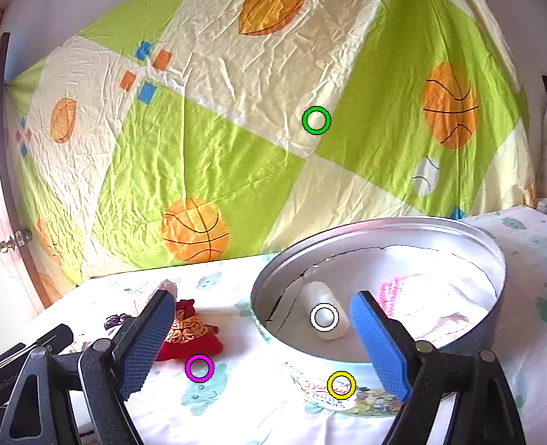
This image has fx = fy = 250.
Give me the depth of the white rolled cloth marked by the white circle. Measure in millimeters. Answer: About 224 mm
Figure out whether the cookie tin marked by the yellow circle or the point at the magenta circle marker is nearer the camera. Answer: The cookie tin marked by the yellow circle
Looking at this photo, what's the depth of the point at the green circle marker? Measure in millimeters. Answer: About 383 mm
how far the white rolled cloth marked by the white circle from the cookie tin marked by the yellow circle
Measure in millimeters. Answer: About 92 mm
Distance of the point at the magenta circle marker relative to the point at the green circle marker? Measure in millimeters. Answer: About 388 mm
